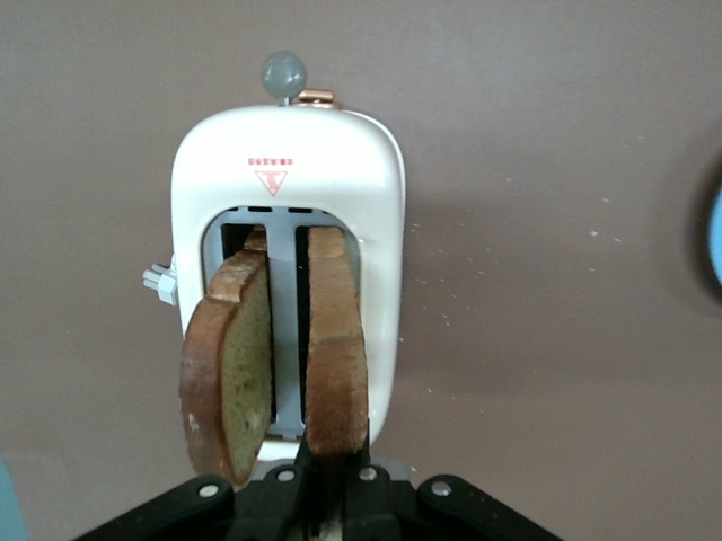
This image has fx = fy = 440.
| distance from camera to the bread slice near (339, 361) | 124 millimeters |
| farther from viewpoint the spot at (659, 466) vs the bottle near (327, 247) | bottle not found |
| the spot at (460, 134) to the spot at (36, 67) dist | 362 millimeters |
